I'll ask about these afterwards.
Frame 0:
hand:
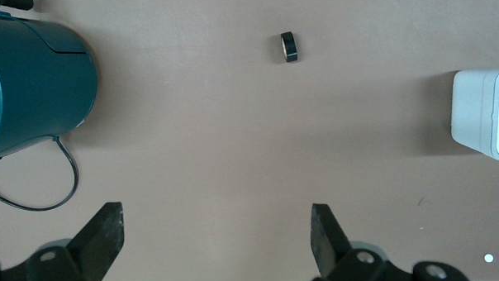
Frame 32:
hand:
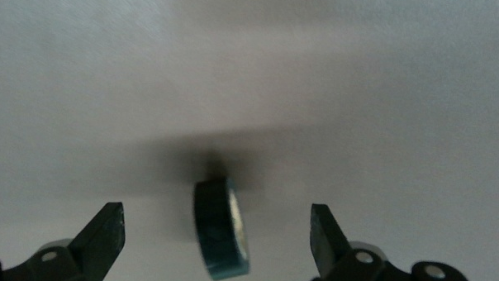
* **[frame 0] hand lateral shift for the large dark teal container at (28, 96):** left by 0.277 m
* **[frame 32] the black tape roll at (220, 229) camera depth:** 0.156 m
